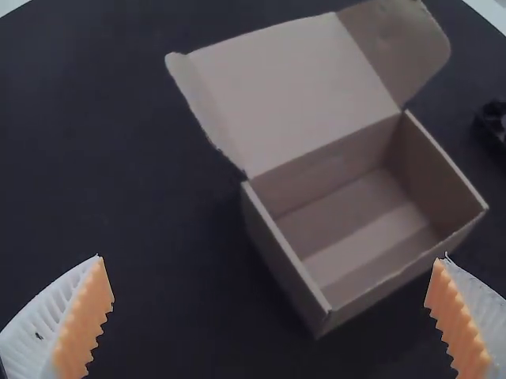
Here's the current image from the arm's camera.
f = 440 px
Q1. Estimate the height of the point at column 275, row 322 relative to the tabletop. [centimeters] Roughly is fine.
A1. 0 centimeters

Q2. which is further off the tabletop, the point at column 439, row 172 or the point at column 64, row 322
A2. The point at column 64, row 322

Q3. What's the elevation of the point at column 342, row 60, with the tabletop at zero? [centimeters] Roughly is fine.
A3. 12 centimeters

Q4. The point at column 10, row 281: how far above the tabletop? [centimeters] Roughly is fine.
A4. 0 centimeters

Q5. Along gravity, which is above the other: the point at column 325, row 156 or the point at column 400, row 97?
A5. The point at column 400, row 97

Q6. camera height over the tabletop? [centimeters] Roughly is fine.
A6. 38 centimeters

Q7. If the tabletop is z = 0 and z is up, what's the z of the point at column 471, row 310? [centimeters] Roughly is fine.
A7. 28 centimeters

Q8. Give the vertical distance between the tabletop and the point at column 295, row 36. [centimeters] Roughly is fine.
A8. 13 centimeters

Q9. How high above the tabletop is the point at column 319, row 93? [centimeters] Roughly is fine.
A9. 11 centimeters

